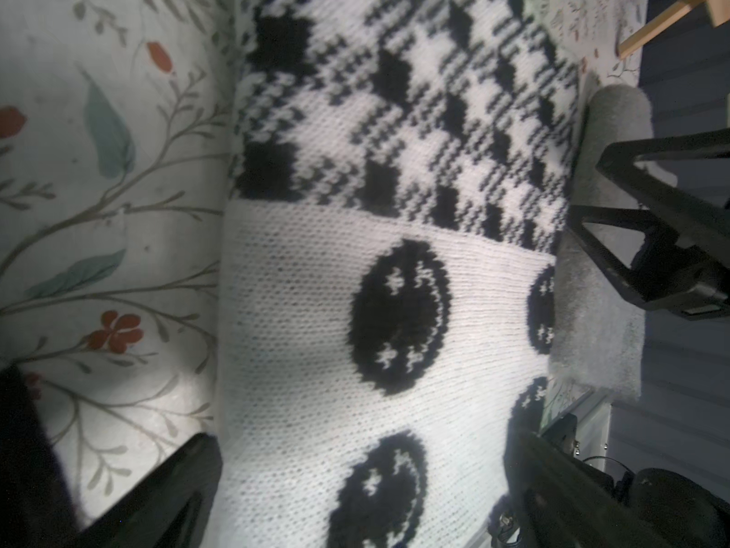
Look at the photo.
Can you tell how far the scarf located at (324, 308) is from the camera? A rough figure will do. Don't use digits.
eleven centimetres
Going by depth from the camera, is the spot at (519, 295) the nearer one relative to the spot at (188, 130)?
no
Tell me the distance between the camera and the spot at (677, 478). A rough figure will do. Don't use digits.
twenty-seven centimetres
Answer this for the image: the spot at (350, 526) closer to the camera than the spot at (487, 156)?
yes
